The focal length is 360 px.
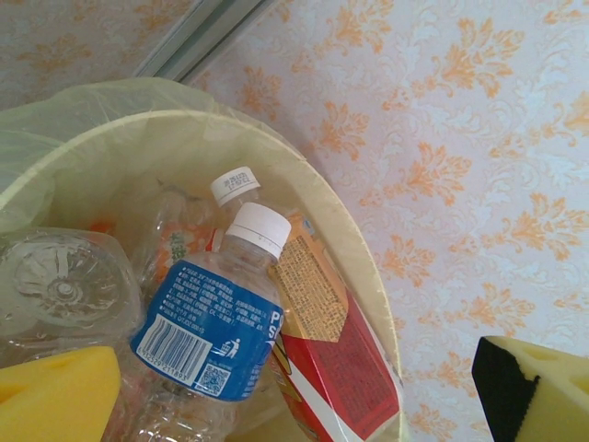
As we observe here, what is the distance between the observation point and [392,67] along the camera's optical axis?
29.6 centimetres

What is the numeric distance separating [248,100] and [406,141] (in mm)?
168

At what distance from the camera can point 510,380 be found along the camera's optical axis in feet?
0.253

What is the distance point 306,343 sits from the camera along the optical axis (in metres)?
0.205

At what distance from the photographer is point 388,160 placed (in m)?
0.330

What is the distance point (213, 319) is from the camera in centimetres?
15.6

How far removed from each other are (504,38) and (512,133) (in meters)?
0.068

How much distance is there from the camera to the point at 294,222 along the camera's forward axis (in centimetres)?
22.3

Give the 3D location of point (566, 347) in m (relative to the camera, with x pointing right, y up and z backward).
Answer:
(0.244, -0.111, -0.317)

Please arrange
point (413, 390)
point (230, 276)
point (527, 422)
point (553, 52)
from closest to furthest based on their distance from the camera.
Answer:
point (527, 422), point (230, 276), point (553, 52), point (413, 390)

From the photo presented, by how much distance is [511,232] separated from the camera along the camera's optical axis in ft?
0.989

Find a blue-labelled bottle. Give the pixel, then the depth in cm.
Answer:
[208, 331], 15.4 cm

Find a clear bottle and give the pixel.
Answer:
(59, 285)

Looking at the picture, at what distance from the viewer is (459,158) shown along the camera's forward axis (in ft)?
0.981

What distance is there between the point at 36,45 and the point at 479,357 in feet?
1.097

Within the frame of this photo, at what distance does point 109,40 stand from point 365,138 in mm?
239

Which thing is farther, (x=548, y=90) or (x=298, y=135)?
(x=298, y=135)

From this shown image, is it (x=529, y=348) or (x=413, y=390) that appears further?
(x=413, y=390)

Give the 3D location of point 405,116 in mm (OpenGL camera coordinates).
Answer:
(98, 90, -307)
